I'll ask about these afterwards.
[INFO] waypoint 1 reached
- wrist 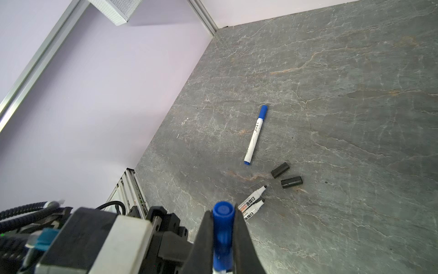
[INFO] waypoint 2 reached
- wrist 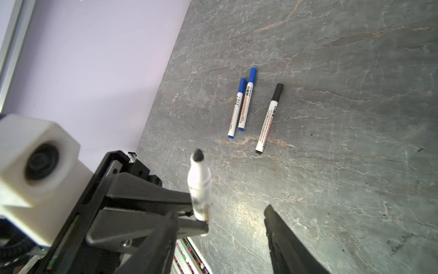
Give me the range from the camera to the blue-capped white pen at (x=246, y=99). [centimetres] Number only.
34.5

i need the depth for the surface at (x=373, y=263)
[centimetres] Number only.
19.2

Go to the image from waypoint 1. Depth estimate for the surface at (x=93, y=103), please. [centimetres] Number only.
54.4

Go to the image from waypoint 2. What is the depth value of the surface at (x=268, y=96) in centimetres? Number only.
32.7

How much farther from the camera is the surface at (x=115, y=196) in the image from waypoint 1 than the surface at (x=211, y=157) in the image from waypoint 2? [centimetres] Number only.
26.7

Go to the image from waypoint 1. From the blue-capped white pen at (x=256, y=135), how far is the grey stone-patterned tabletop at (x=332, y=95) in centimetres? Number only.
16.2

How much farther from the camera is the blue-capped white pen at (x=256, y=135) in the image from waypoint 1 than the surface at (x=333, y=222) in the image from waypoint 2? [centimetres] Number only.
12.7

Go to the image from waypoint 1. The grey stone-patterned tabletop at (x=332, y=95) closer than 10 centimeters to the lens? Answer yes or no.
No

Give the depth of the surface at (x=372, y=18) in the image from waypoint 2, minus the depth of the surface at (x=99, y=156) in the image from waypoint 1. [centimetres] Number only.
-36.3

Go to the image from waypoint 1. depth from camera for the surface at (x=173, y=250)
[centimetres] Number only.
14.7

